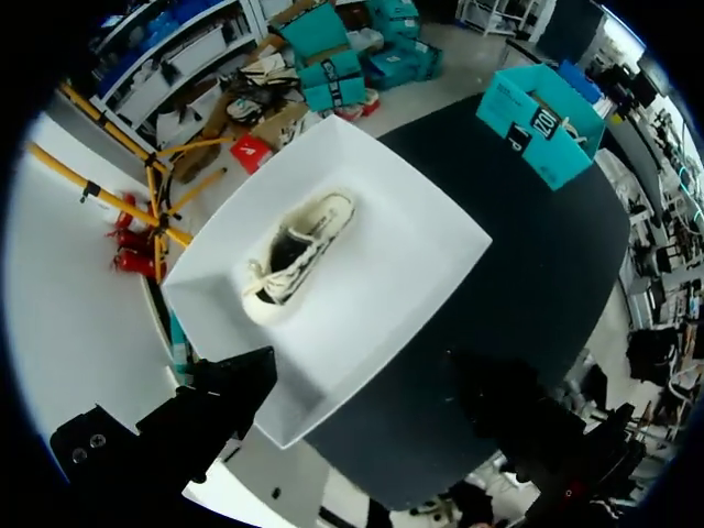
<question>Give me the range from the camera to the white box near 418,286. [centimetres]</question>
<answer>approx. 38.1 centimetres</answer>
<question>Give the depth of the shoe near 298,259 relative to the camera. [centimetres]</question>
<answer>approx. 30.6 centimetres</answer>
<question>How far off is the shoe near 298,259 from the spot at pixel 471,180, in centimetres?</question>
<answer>approx. 37.5 centimetres</answer>
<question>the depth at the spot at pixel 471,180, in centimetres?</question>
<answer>approx. 41.7 centimetres</answer>
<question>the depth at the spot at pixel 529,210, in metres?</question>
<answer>approx. 0.404 metres</answer>
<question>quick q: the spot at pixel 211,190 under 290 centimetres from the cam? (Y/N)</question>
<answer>Y</answer>
